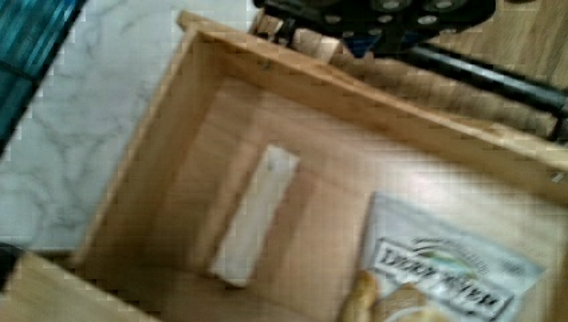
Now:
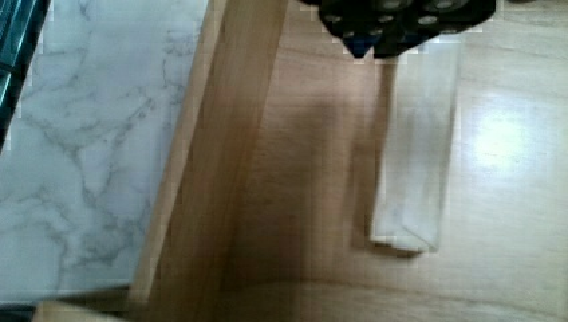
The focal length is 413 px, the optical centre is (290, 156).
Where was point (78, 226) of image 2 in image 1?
[55, 200]
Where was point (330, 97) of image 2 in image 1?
[228, 160]
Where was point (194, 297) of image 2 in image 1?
[111, 267]
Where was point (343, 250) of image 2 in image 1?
[211, 257]
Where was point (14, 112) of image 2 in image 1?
[25, 111]
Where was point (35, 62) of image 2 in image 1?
[46, 81]
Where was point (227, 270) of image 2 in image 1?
[139, 253]
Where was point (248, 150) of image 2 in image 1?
[168, 183]
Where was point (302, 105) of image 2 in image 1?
[210, 161]
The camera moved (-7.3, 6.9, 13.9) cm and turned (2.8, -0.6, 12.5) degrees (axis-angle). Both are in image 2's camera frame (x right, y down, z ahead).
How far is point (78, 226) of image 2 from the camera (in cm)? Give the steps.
In image 1: (55, 200)
Lens distortion: small
Without the rotation = (55, 200) rotated by (-2.8, 0.6, -12.5) degrees = (76, 270)
Parallax in y = 270 - 226 = 44 px
Pixels from centre = 270 - 156 = 114 px
Depth = (focal length * move down - pixels from centre * move ahead) / parallax = (413 * 6.9 - 114 * 13.9) / 44 = (2849.7 - 1584.6) / 44 = 1265.1 / 44 = 28.8 cm
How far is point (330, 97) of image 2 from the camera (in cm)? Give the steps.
In image 1: (228, 160)
Lens distortion: small
Without the rotation = (228, 160) rotated by (-2.8, 0.6, -12.5) degrees = (237, 193)
Parallax in y = 193 - 97 = 96 px
Pixels from centre = 193 - 156 = 37 px
Depth = (focal length * move down - pixels from centre * move ahead) / parallax = (413 * 6.9 - 37 * 13.9) / 96 = (2849.7 - 514.3) / 96 = 2335.4 / 96 = 24.3 cm
